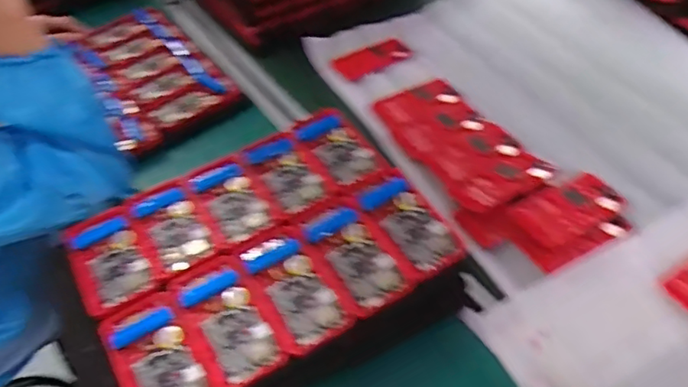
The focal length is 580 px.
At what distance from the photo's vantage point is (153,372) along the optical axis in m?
0.483

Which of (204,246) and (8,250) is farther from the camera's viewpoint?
(8,250)

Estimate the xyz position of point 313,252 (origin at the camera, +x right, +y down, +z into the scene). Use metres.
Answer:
(-0.029, 0.055, 0.546)

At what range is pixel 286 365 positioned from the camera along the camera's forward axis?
0.486 m

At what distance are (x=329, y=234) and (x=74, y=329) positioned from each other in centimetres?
69.5

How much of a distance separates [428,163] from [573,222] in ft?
0.585

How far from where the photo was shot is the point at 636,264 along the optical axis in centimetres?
56.2

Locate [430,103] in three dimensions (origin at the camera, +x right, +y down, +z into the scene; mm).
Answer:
(115, -119, 772)

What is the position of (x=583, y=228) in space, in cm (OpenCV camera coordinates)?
(24.7, 3.6, 60.3)

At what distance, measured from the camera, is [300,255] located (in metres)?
0.545

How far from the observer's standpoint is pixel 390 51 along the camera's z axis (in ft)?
2.845

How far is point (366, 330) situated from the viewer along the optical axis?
1.688ft

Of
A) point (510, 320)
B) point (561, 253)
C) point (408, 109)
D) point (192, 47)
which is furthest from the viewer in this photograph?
point (192, 47)

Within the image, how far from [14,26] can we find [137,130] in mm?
256

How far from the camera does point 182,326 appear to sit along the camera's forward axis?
19.95 inches

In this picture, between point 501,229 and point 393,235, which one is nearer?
point 393,235

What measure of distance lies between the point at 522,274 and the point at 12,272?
66.2 centimetres

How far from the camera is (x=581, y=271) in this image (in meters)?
0.557

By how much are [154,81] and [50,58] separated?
0.888 feet

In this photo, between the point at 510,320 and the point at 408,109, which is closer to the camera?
the point at 510,320

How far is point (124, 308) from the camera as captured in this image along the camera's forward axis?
519 mm

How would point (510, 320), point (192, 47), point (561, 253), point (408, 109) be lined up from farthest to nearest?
point (192, 47) > point (408, 109) > point (561, 253) > point (510, 320)

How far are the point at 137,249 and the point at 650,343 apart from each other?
0.477m
